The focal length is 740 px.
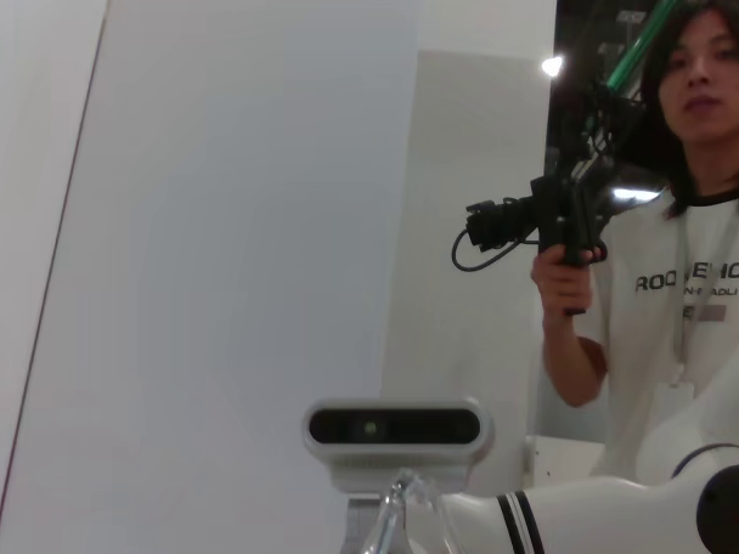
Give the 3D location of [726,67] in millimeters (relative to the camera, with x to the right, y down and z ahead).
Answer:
(492, -290, 1043)

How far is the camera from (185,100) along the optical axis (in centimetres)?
90.8

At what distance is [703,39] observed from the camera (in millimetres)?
1053

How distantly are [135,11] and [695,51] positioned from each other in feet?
2.50

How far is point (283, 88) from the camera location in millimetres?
922

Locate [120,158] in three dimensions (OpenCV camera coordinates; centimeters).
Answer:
(-29.8, -14.2, 88.6)

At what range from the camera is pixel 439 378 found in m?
1.90

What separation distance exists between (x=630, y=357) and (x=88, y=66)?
0.84 m

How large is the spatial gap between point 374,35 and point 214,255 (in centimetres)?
34.9

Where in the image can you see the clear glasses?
[393,525]

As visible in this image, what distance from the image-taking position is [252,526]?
0.81 m

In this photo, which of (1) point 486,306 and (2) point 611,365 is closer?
(2) point 611,365

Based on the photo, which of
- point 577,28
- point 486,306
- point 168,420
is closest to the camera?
point 168,420

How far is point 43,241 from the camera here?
82.6 centimetres

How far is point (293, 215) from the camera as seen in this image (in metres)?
0.89

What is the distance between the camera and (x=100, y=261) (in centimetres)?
86.0

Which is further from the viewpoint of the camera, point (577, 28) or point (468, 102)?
point (577, 28)

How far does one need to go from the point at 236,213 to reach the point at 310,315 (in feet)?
0.50
